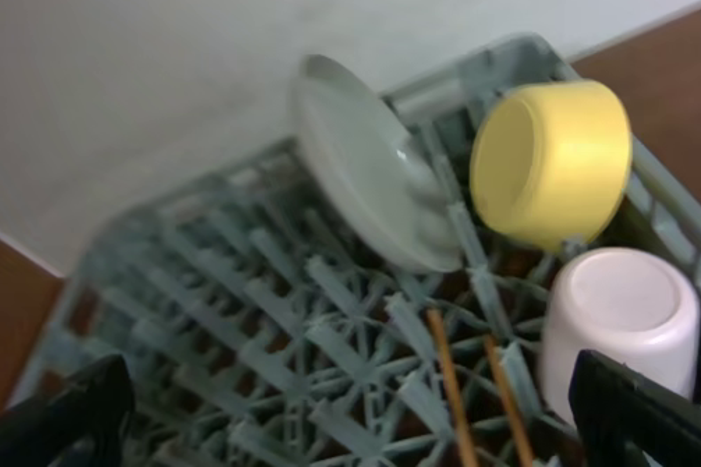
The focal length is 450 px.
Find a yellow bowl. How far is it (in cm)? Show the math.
Location: (553, 144)
Edge pixels: (550, 84), (550, 250)
Size in pixels = 250 − 84 = 166 px
Real size ≈ 10.6 cm
Depth = focal length × real size ÷ size in pixels = 450 × 10.6 ÷ 166 = 28.7 cm
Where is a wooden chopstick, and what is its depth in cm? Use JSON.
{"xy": [435, 322], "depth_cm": 33.2}
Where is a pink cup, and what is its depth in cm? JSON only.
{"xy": [625, 311], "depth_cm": 19.7}
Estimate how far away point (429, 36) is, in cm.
47.2
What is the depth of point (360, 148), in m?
0.346
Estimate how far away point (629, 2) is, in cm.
46.0
